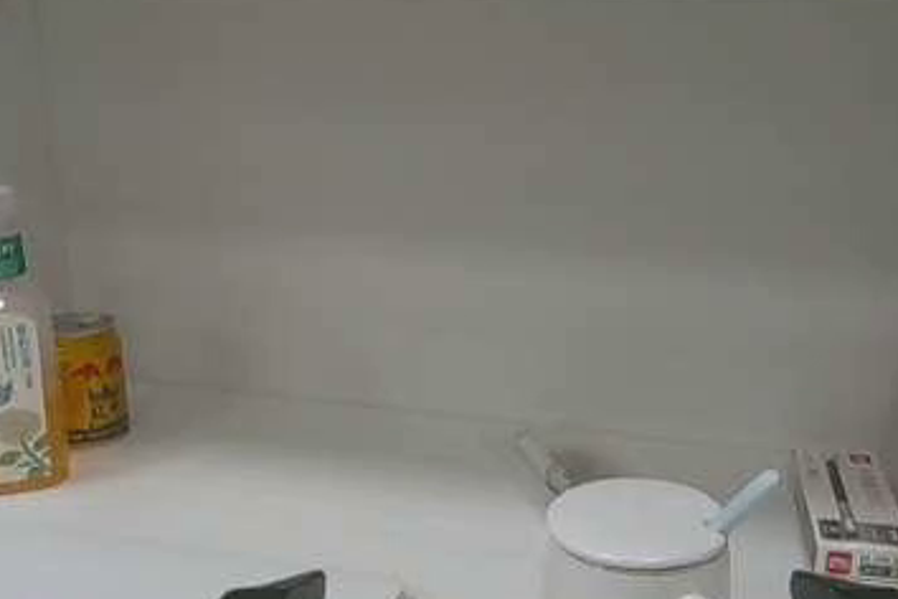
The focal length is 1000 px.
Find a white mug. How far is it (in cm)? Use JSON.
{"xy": [637, 569], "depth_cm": 41.9}
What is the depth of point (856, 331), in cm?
71.8
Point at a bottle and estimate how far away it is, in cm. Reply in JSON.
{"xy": [6, 328], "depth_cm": 63.5}
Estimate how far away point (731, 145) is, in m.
0.700
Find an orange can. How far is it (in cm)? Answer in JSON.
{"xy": [90, 346], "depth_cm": 72.2}
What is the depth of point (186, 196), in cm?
81.6
